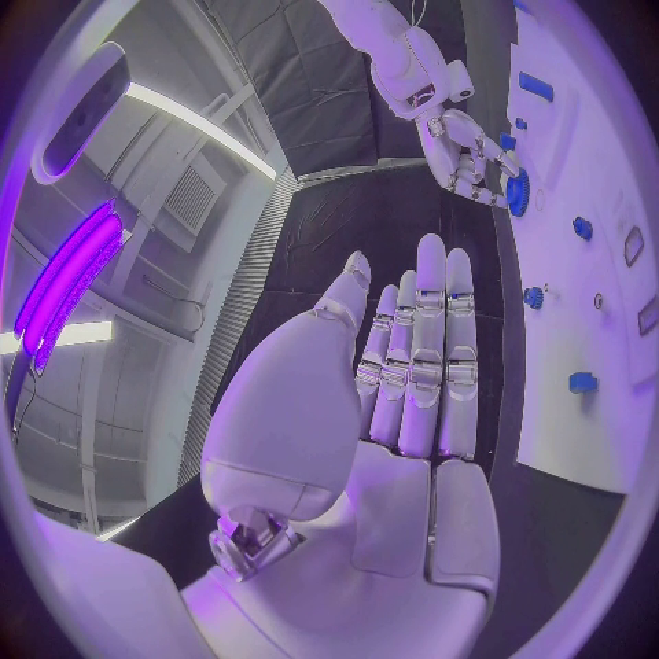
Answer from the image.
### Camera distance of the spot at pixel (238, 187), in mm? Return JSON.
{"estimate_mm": 1961}

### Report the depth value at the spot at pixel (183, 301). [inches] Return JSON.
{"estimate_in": 67.5}

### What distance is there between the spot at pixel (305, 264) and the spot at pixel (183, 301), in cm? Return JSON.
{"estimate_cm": 168.3}

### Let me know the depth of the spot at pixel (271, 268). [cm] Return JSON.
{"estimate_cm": 120.5}

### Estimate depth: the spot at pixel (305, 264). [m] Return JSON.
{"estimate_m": 1.061}

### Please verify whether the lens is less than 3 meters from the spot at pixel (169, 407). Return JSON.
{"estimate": true}

